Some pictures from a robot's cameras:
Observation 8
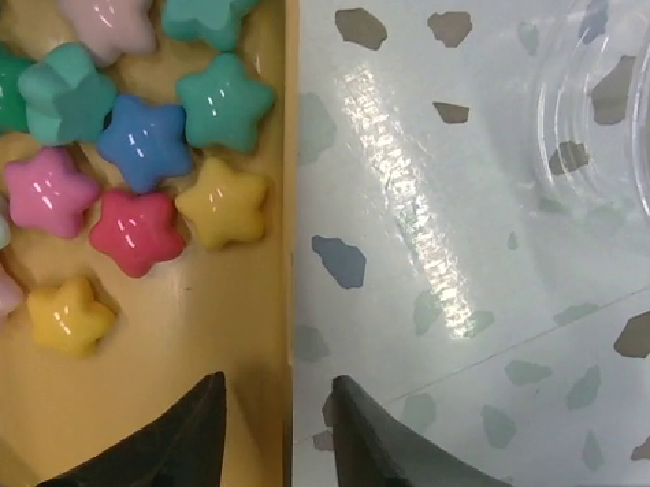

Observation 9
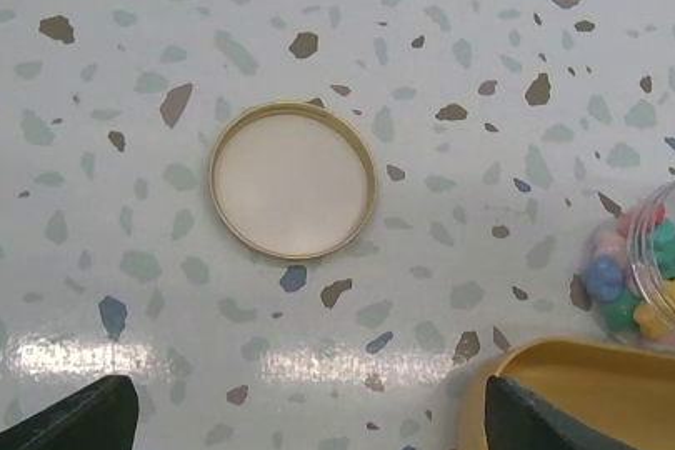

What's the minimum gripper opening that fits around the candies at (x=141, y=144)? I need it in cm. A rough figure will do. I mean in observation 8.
Something like 2 centimeters.
